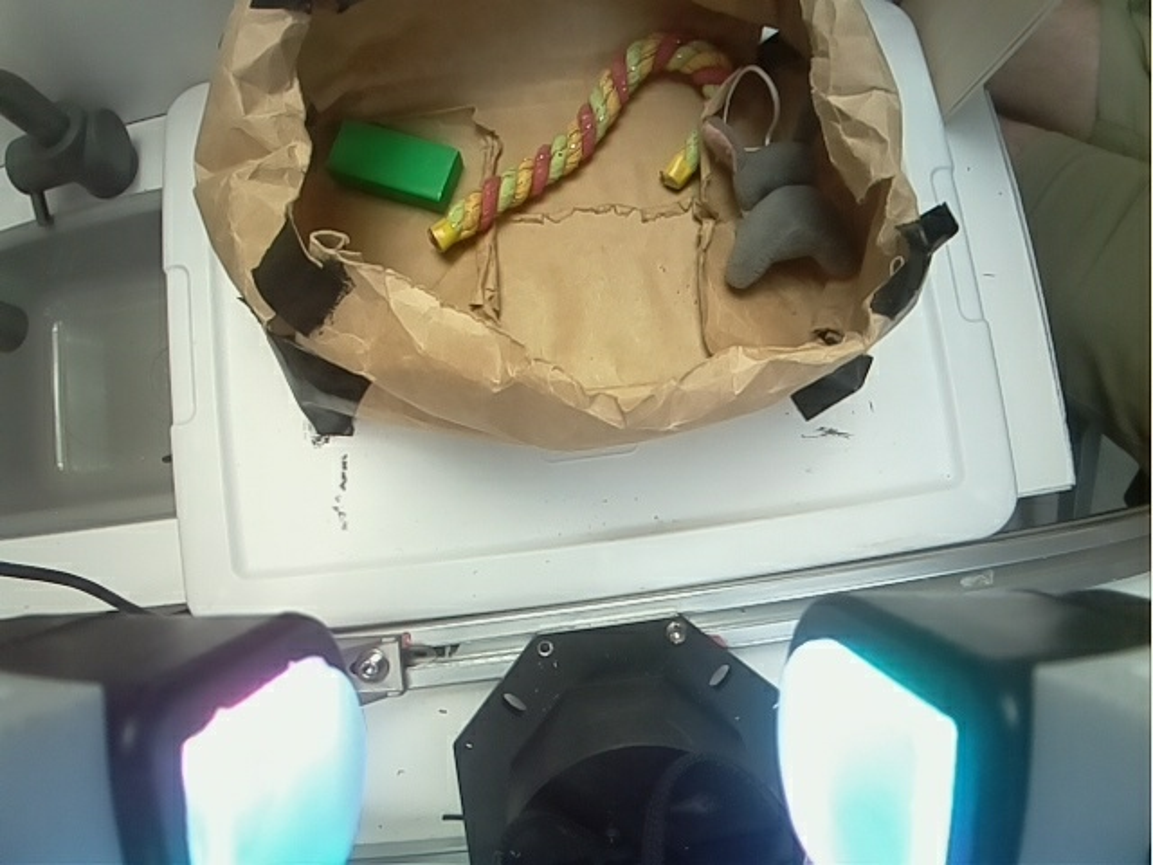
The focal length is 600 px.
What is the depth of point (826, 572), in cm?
28.0
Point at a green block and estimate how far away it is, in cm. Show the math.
Pixel: (393, 163)
Endpoints: (332, 146), (457, 183)
Span in the image = sqrt((457 - 332)**2 + (183 - 146)**2) = 130 px
True span ~ 6.4 cm
Distance from the camera = focal length * true span / span in the image = 600 * 6.4 / 130 = 29.5 cm
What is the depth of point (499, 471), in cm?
28.6
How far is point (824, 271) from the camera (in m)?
0.28
